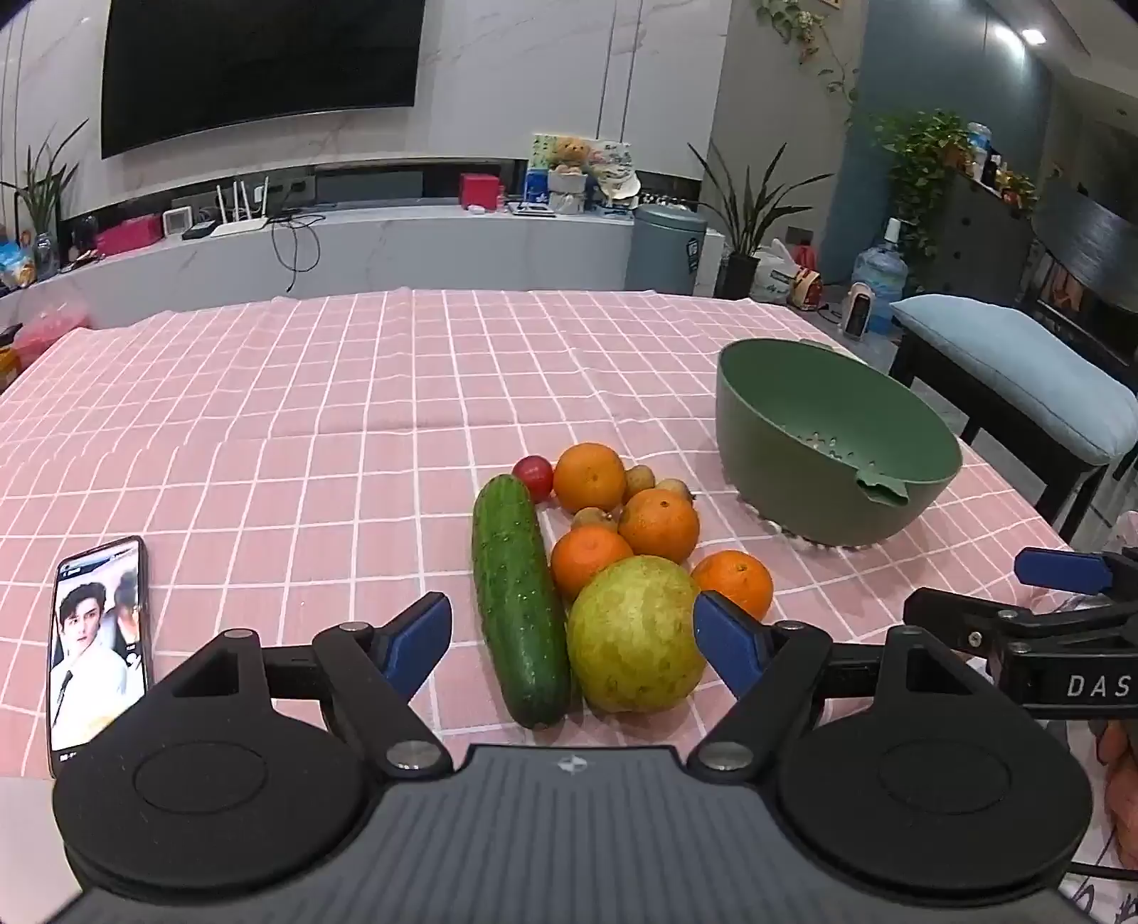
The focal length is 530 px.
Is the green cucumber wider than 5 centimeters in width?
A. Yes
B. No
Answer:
B
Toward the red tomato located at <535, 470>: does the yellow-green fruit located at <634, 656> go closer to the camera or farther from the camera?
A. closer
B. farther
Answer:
B
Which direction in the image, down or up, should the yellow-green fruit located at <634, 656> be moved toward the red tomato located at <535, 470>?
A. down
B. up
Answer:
B
